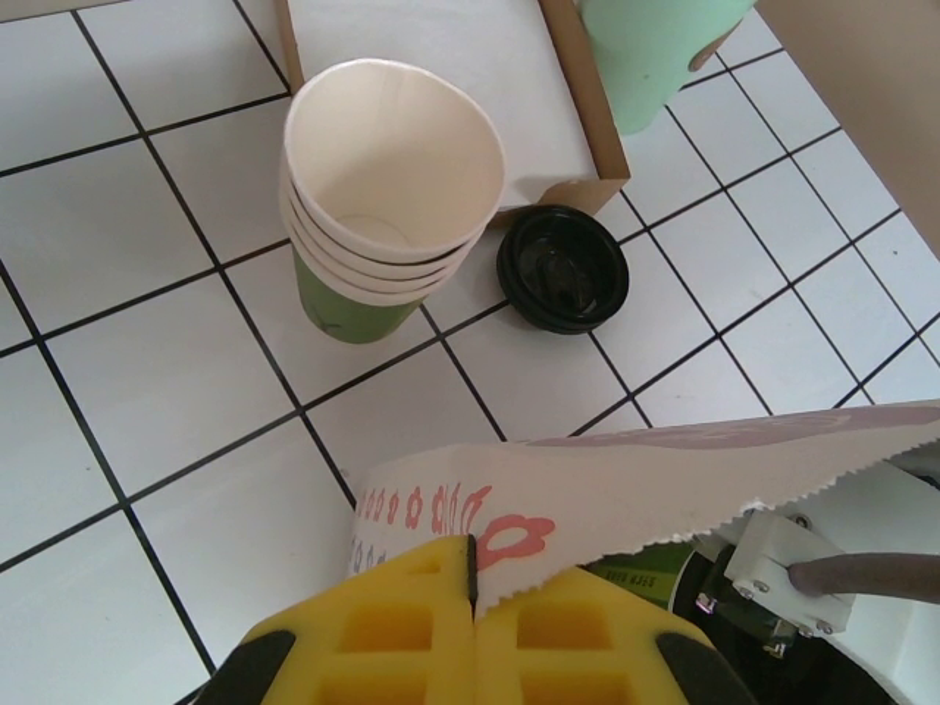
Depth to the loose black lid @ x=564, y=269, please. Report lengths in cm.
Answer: 40.2
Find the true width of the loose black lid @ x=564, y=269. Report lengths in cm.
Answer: 9.2
